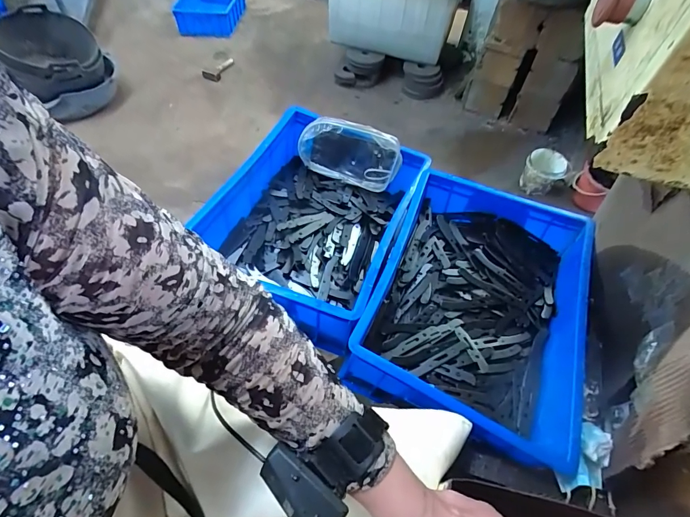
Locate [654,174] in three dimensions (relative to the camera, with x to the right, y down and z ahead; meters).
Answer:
(0.262, -0.071, 0.323)

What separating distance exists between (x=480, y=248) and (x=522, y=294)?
0.107m

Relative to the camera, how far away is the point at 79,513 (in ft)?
0.635

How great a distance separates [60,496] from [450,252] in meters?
0.620

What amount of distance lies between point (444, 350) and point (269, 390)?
0.377 metres

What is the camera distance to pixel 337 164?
30.29 inches

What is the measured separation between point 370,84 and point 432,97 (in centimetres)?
37.9

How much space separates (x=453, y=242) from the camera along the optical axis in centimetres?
69.8

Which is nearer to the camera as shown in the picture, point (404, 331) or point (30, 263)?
point (30, 263)

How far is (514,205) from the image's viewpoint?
2.260ft

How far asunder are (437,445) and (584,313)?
11.95 inches

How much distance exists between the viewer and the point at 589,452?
44.9 cm

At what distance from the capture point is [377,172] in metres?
0.754

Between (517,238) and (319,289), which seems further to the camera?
(517,238)

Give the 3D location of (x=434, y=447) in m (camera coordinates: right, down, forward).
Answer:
(0.102, 0.217, 0.439)

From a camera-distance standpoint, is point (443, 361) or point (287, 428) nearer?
point (287, 428)

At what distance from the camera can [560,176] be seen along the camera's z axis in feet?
5.582

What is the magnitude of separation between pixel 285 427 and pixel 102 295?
0.537ft

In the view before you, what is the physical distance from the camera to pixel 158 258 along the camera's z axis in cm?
23.7

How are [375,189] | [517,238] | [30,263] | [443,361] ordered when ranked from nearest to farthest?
[30,263], [443,361], [517,238], [375,189]

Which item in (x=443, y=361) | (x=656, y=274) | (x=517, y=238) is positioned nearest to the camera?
(x=656, y=274)

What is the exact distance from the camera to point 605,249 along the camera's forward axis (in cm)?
59.1

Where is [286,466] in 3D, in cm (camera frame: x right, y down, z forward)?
(-4.3, 15.3, 28.2)
